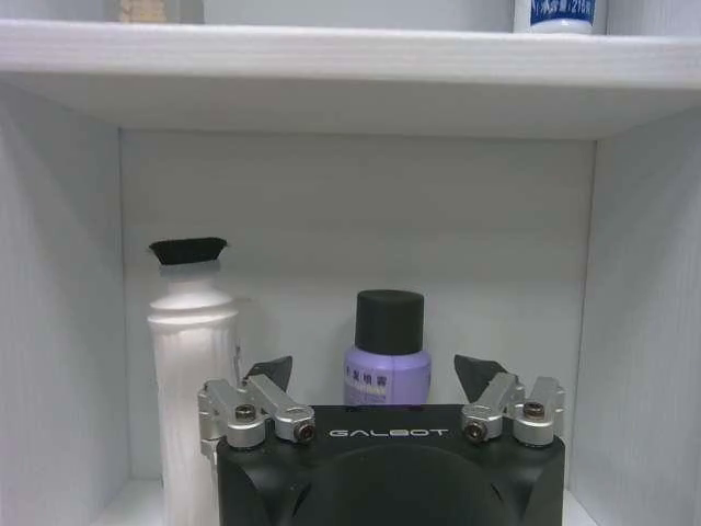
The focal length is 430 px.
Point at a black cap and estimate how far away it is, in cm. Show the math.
Pixel: (390, 315)
Opposite edges: (356, 322), (423, 322)
Size in the image = 423 − 356 = 67 px
True size ≈ 3.3 cm
Distance = focal length × true size ÷ size in the image = 430 × 3.3 ÷ 67 = 21.2 cm
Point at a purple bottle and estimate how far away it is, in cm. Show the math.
Pixel: (388, 364)
Opposite edges: (352, 347), (422, 347)
Size in the image = 422 − 352 = 70 px
True size ≈ 3.5 cm
Distance = focal length × true size ÷ size in the image = 430 × 3.5 ÷ 70 = 21.5 cm
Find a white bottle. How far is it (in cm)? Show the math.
Pixel: (533, 15)
Opposite edges: (515, 17), (594, 17)
Size in the image = 594 − 515 = 79 px
True size ≈ 3.3 cm
Distance = focal length × true size ÷ size in the image = 430 × 3.3 ÷ 79 = 18.0 cm
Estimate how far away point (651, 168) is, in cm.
19.1
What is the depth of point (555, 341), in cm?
25.2
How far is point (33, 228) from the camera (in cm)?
17.5
